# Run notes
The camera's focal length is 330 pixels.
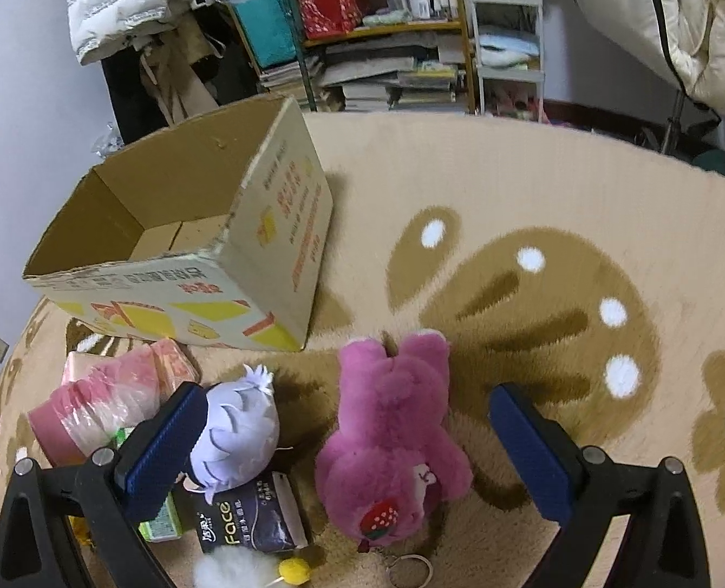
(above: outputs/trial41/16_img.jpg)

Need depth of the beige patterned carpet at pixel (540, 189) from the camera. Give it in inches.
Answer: Approximately 9.9 inches
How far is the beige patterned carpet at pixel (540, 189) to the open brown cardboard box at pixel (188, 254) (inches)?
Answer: Approximately 10.7 inches
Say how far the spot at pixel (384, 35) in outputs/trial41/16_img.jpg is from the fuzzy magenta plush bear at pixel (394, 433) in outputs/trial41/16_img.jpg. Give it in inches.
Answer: Approximately 41.4 inches
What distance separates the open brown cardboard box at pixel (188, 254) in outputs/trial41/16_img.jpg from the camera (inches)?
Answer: Approximately 5.0 inches
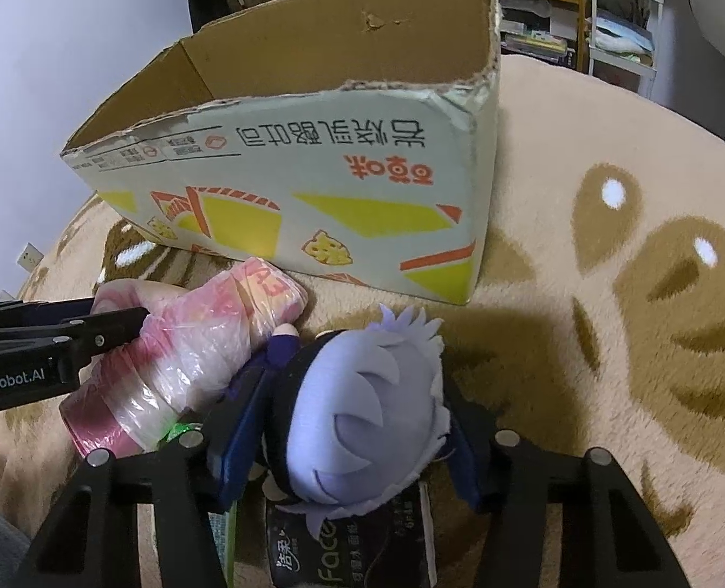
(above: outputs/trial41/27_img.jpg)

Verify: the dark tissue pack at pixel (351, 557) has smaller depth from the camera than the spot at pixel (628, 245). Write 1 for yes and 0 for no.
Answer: 1
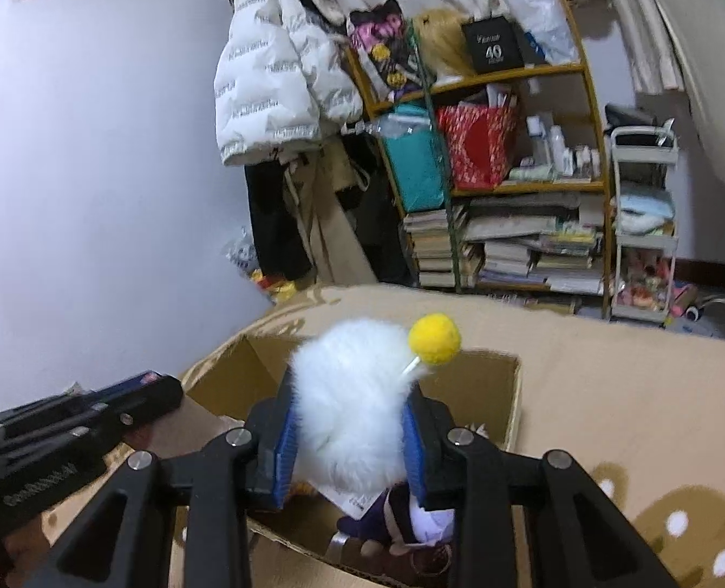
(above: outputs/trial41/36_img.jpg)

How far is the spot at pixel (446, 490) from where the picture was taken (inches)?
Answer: Approximately 2.6 inches
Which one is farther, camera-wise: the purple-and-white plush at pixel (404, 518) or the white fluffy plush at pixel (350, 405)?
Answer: The purple-and-white plush
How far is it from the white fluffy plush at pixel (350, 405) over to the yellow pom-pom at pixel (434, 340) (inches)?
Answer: Approximately 1.3 inches
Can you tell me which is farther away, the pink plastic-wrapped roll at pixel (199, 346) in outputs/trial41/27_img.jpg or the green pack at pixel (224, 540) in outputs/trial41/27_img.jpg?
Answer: The pink plastic-wrapped roll
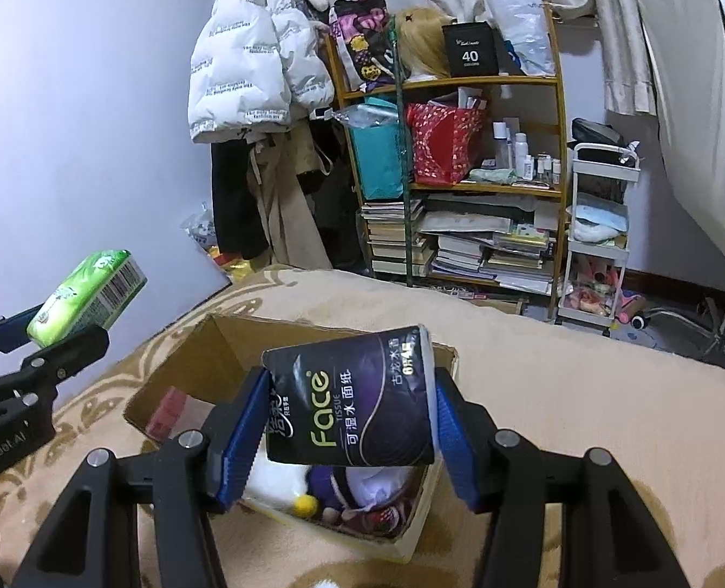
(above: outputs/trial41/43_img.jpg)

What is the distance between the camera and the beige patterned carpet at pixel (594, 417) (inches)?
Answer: Approximately 10.3 inches
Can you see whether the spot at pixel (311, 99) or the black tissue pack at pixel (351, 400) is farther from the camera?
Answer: The spot at pixel (311, 99)
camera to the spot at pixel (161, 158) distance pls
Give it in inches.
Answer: Approximately 40.8 inches
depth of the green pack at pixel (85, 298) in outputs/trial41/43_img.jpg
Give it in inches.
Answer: Approximately 5.1 inches
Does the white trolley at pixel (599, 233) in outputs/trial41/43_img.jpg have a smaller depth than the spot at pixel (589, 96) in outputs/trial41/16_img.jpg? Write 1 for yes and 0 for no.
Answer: 1
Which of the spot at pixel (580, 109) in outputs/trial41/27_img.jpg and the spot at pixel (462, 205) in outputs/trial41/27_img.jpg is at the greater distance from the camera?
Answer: The spot at pixel (580, 109) in outputs/trial41/27_img.jpg
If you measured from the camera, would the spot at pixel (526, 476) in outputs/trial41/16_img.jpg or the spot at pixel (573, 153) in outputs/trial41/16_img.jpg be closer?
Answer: The spot at pixel (526, 476) in outputs/trial41/16_img.jpg
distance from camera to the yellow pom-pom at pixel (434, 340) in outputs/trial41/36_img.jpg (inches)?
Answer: Approximately 3.9 inches
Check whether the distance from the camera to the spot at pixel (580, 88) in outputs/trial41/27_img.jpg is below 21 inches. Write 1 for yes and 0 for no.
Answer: 1
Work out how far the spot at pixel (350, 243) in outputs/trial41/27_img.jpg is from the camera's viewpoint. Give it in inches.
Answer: Approximately 5.2 inches
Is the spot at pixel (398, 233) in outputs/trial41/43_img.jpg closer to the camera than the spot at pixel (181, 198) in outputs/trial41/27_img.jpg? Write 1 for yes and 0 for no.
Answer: 0
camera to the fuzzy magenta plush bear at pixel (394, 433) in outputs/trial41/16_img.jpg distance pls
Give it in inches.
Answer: Approximately 5.5 inches
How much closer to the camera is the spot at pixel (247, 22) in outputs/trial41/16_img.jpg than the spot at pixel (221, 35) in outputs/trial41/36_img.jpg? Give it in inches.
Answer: 14.2 inches
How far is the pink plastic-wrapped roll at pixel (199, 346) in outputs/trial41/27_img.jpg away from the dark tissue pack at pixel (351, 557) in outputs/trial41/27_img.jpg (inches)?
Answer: Approximately 4.1 inches
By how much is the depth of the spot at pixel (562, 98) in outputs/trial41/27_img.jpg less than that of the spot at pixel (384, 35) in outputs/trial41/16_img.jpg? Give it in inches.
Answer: 21.9 inches
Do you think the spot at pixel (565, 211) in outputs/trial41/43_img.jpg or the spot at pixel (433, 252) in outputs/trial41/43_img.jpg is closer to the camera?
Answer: The spot at pixel (565, 211) in outputs/trial41/43_img.jpg
